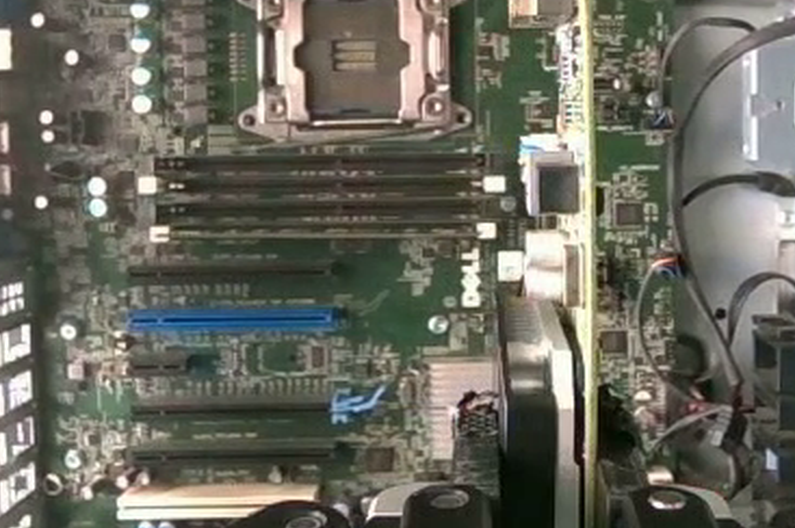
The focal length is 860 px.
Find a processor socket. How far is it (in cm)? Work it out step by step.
Position in the image: (349, 40)
Edge pixels: (257, 57), (450, 53)
Size in pixels = sqrt((450 - 257)**2 + (57 - 53)**2) = 193 px
Actual size ~ 8.4 cm
Depth = focal length * actual size / size in pixels = 860 * 8.4 / 193 = 37.4 cm
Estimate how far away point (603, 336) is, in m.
0.385
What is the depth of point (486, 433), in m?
0.140
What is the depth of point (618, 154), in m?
0.384
